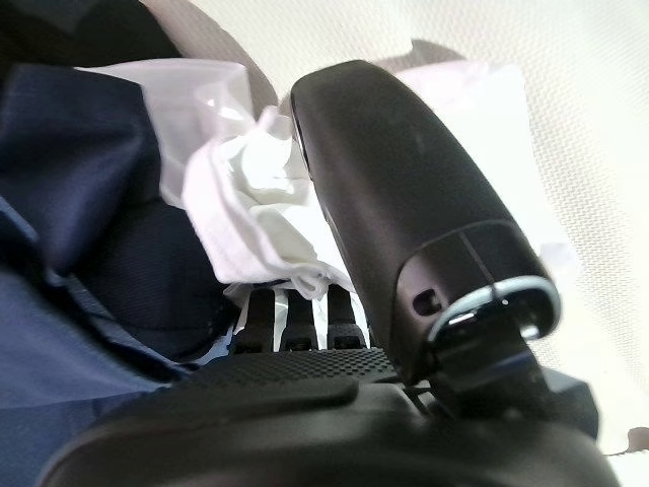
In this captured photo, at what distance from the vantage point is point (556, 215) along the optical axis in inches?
6.53

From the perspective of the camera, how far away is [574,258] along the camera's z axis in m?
0.18
